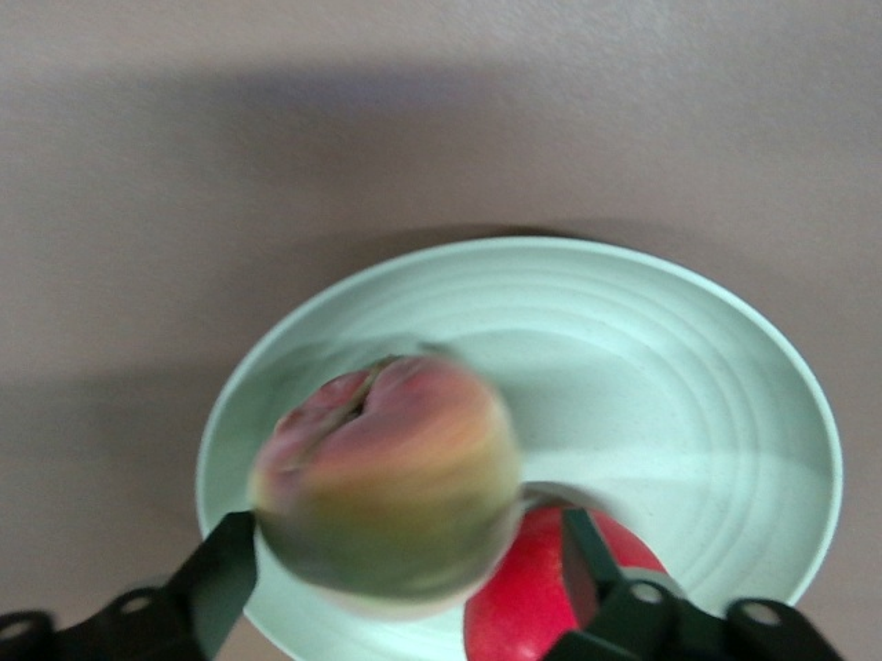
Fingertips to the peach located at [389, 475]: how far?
40 mm
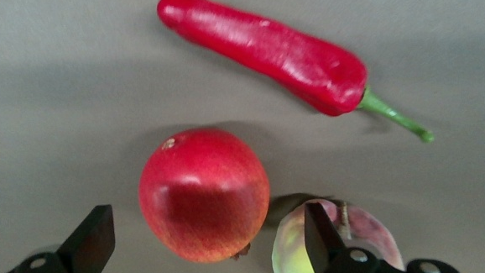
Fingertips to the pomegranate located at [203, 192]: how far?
9 mm
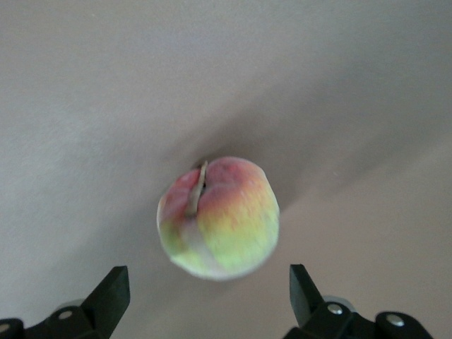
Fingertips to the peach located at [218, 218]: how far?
38 mm
